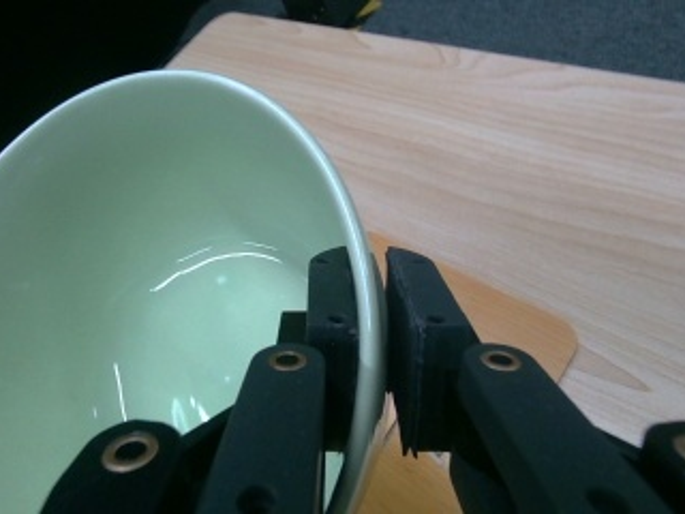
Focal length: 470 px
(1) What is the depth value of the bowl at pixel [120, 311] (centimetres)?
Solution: Roughly 18.0 centimetres
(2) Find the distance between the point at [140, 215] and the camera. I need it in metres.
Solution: Roughly 0.172 metres
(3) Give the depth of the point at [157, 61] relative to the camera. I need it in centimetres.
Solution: Roughly 142.2 centimetres
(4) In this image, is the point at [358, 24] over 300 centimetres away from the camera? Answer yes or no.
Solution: No
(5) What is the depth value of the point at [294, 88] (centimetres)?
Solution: Roughly 39.6 centimetres
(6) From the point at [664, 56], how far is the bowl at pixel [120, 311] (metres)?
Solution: Roughly 1.253 metres
